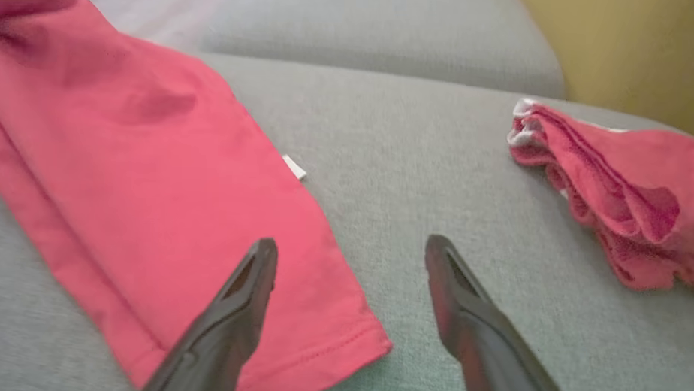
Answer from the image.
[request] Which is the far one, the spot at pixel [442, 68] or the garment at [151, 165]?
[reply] the spot at pixel [442, 68]
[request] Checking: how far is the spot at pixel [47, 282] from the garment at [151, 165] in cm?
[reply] 7.8 centimetres
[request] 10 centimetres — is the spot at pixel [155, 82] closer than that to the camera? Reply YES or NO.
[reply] NO
